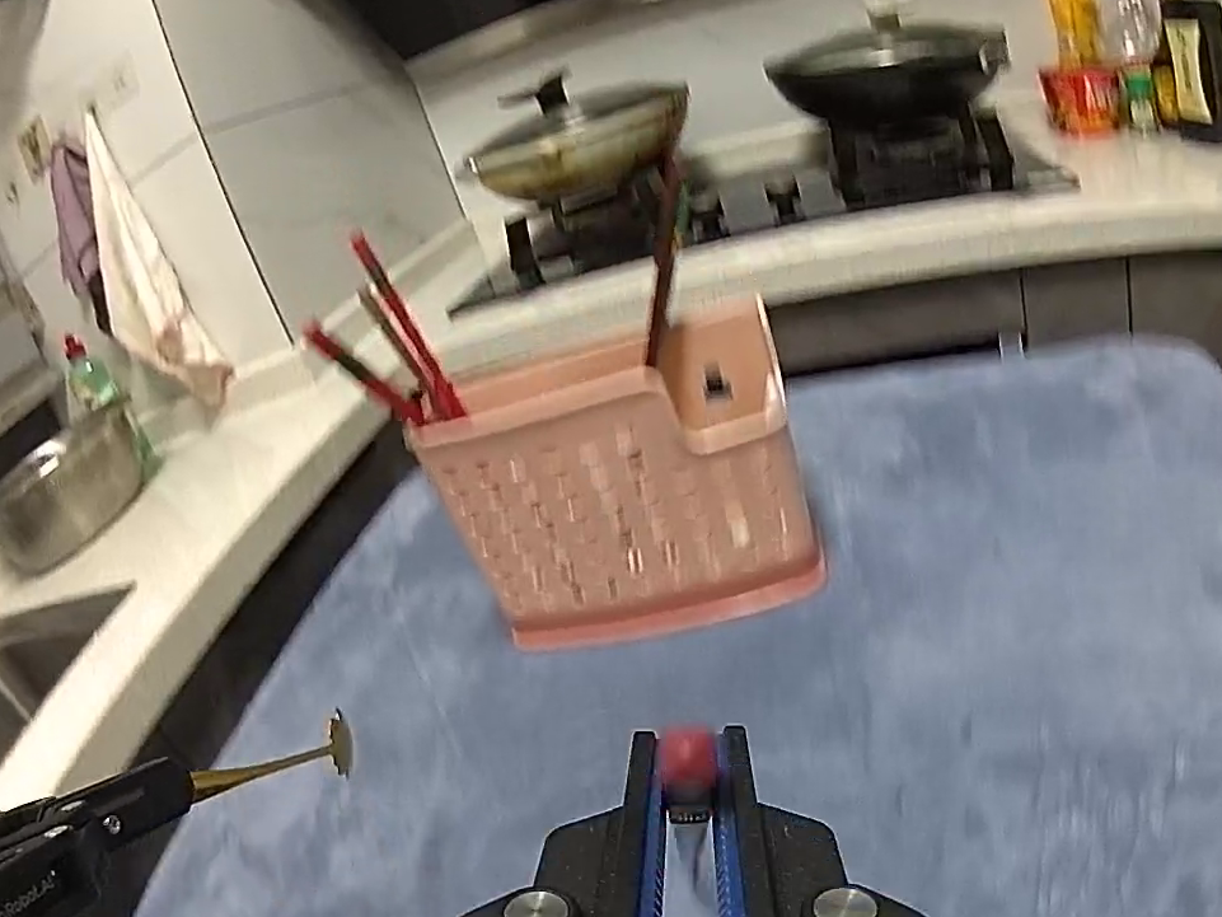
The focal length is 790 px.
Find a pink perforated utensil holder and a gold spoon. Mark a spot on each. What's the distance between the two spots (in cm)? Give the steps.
Pink perforated utensil holder: pixel (619, 497), depth ≈ 38.6 cm
Gold spoon: pixel (216, 779), depth ≈ 21.9 cm
Difference across the image ≈ 15.9 cm
Depth difference = 38.6 - 21.9 = 16.7 cm
Straight-line distance = √(difference across the image² + depth difference²) = √(15.9² + 16.7²) = 23.1 cm
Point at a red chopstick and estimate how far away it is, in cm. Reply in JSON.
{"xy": [322, 342], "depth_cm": 32.2}
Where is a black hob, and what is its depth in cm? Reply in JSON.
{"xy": [852, 171], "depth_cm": 90.1}
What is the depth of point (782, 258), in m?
0.728
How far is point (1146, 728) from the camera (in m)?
0.290
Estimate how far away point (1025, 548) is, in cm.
39.8
